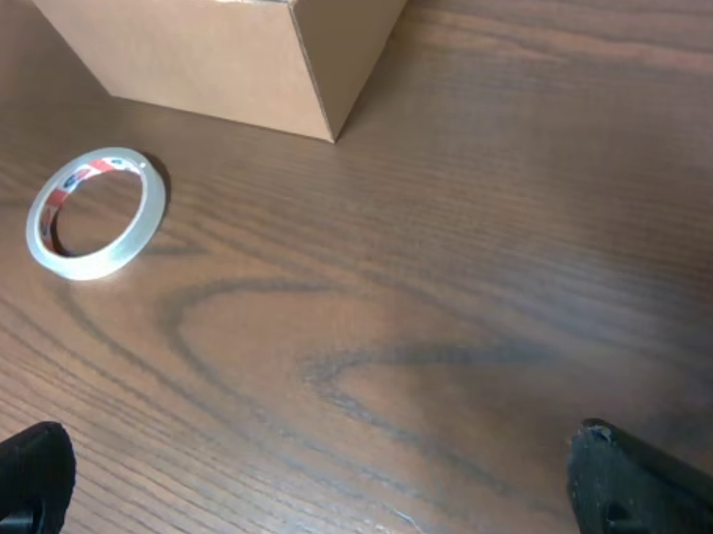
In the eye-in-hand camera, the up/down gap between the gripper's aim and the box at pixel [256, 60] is 2.5 inches up.
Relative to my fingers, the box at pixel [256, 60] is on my left.
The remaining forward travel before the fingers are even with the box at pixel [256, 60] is 9.0 inches.
